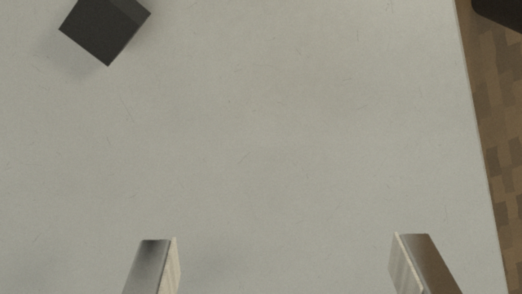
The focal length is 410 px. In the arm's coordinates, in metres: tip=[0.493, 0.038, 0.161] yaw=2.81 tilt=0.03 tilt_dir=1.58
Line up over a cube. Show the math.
Cube: at (104, 26)
Where the gripper would land: (272, 138)
Error right in the picture ~ -0.077 m
Error up in the picture ~ 0.074 m
Picture right, in the arm's axes = (cos(yaw), sin(yaw)) = (cos(2.81), sin(2.81)) = (-0.946, 0.326)
Picture up, in the arm's axes = (-sin(yaw), cos(yaw)) = (-0.326, -0.946)
Move = error right * picture right + error up * picture up = -0.077 * (-0.946, 0.326) + 0.074 * (-0.326, -0.946) = (0.049, -0.095) m
Target = tip + move = (0.493, 0.038) + (0.049, -0.095) = (0.542, -0.057) m
Distance to move = sqrt(0.049**2 + (-0.095)**2) = 0.107 m
Lined up to begin with (within 0.02 m)? 0.107 >= 0.02, so no
